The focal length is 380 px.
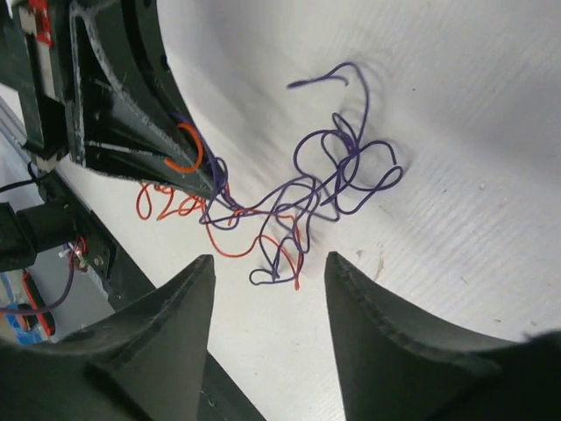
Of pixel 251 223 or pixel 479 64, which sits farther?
pixel 251 223

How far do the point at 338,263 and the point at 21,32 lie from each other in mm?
164

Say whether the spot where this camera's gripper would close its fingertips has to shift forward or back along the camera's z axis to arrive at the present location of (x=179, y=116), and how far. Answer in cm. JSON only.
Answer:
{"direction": "forward", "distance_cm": 6.4}

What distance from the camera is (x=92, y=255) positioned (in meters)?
0.523

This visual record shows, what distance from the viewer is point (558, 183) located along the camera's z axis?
0.566 feet

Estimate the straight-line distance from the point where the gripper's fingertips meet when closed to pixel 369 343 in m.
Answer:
0.074

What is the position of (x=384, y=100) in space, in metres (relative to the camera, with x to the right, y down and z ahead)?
(0.057, -0.061, 0.210)

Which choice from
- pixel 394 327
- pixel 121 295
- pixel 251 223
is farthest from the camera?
pixel 121 295

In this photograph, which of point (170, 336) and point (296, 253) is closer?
point (170, 336)

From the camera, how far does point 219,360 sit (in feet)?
1.319

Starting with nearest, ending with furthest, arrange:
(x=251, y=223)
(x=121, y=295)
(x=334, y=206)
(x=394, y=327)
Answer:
(x=394, y=327), (x=334, y=206), (x=251, y=223), (x=121, y=295)

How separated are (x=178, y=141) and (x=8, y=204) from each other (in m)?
0.407

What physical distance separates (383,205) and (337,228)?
0.038 m

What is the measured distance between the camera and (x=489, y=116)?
182 millimetres

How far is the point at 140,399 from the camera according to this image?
0.062 metres

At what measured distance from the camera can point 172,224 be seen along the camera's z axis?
0.379 m

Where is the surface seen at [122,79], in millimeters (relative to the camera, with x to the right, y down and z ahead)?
(-76, -63, 179)

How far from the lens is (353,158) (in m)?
0.232

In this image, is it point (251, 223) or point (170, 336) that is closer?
point (170, 336)

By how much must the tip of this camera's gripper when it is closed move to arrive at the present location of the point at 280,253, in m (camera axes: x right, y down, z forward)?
(0.004, 0.014, 0.146)

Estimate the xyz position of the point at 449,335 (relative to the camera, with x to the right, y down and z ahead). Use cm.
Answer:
(3.0, 2.2, 6.8)

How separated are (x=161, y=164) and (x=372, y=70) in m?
0.132

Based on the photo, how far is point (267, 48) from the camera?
0.814 ft

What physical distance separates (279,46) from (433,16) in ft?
0.313

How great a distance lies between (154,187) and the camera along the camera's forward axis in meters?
0.375

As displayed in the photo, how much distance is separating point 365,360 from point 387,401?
15mm

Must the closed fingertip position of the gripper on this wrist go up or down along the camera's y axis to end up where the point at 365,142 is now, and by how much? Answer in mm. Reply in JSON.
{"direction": "up", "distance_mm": 59}
